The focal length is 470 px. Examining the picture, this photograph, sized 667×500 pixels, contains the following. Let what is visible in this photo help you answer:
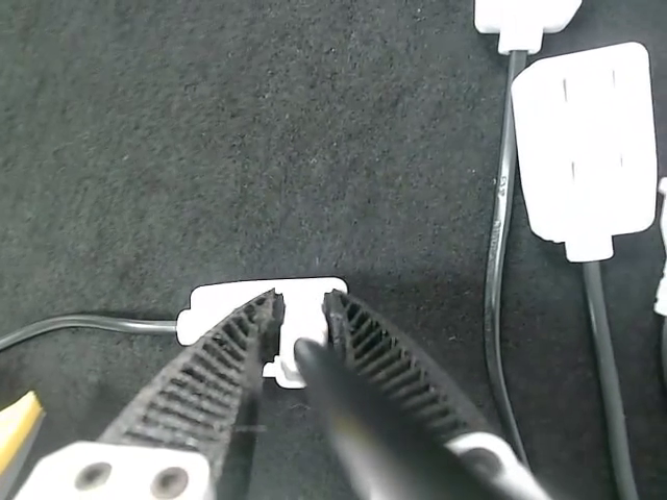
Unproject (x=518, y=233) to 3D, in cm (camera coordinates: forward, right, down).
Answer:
(14.5, 5.8, -0.3)

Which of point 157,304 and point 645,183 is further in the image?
point 157,304

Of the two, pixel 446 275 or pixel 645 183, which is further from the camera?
pixel 446 275

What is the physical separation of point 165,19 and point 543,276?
15.7 cm

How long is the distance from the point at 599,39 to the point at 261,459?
0.563 feet

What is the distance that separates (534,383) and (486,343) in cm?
1.8

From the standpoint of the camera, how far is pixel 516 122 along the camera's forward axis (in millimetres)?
134

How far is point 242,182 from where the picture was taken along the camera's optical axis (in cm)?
16.6

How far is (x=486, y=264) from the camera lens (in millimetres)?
147

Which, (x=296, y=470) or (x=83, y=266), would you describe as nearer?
(x=296, y=470)

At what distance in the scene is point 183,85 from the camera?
171 mm

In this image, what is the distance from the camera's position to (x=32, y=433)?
0.512 feet

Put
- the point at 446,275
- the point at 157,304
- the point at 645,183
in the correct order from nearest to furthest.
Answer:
the point at 645,183
the point at 446,275
the point at 157,304

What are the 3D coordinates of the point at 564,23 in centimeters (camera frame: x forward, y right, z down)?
(13.8, 6.9, -6.4)

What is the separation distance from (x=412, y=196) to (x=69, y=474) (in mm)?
116

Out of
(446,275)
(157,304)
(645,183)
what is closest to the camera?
(645,183)

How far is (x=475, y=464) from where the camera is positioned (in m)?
0.077

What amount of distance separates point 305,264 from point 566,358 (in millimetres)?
85

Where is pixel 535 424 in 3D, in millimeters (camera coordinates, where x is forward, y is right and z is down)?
(144, 63, 55)

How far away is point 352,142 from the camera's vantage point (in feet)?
0.513

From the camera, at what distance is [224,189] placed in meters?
0.167

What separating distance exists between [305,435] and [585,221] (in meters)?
0.109

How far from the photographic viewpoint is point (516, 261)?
14.5cm
